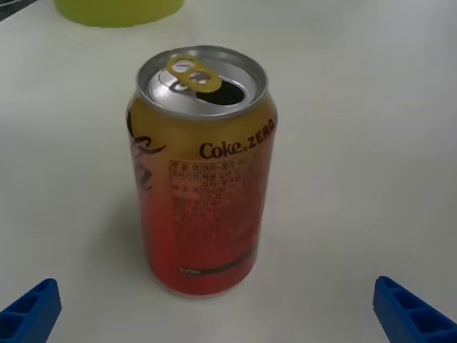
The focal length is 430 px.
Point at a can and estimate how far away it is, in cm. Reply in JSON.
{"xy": [202, 139], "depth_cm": 16.3}
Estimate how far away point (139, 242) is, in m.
0.27
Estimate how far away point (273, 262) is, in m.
0.26
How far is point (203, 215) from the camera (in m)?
0.19
